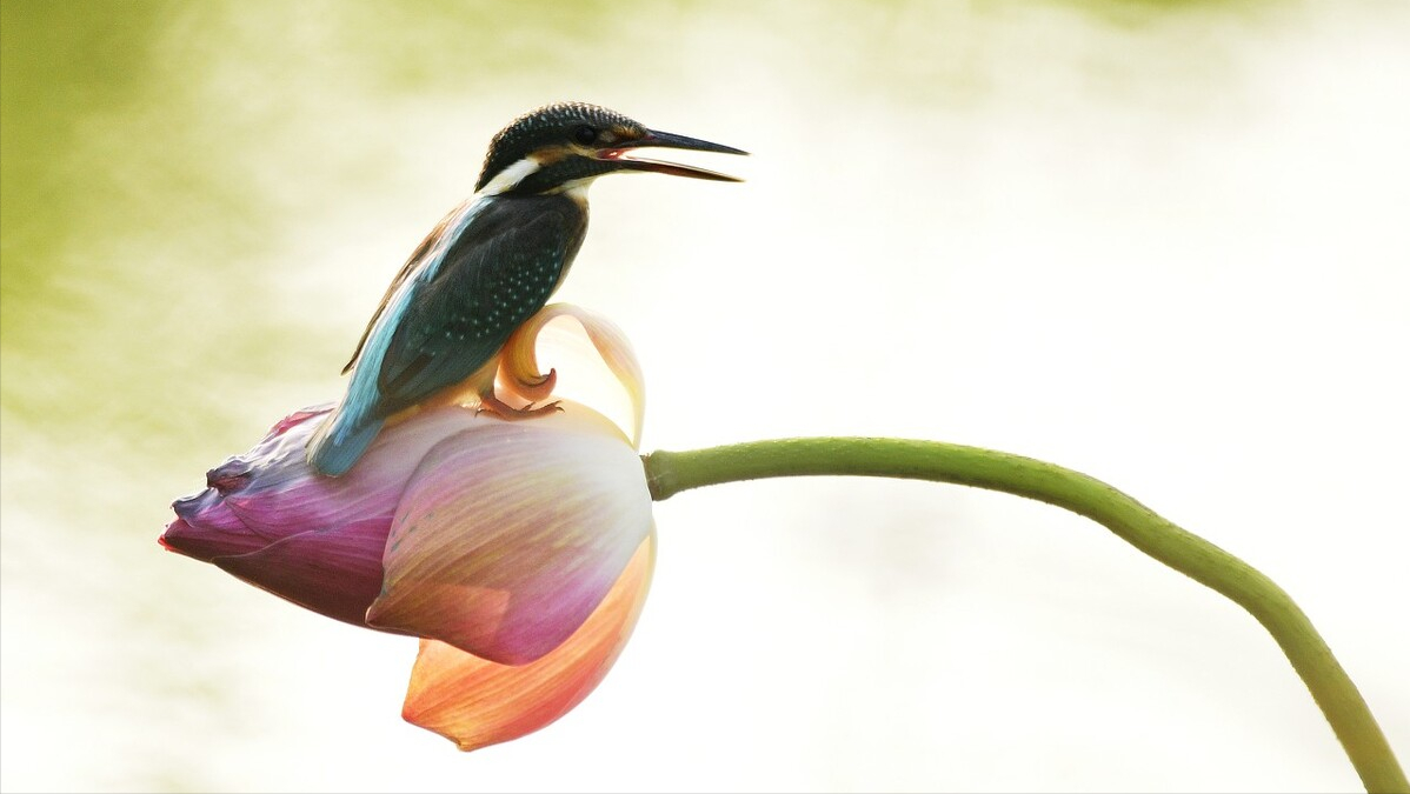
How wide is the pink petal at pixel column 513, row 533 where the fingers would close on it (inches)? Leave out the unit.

1.9

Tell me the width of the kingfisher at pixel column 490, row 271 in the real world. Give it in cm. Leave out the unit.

5.1

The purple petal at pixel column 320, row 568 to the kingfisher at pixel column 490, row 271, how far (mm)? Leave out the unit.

86

